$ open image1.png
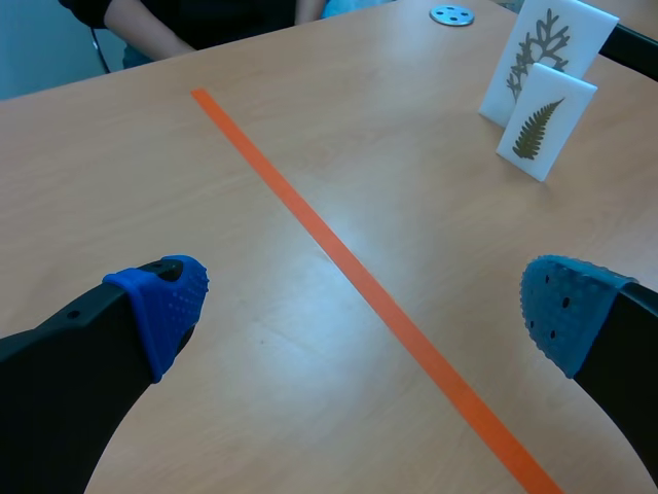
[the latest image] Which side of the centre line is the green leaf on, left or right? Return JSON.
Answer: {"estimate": "right"}
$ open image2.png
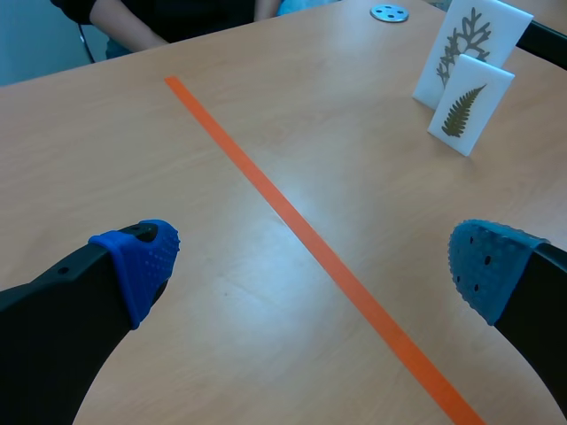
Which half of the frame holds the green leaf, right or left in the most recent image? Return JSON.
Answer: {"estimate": "right"}
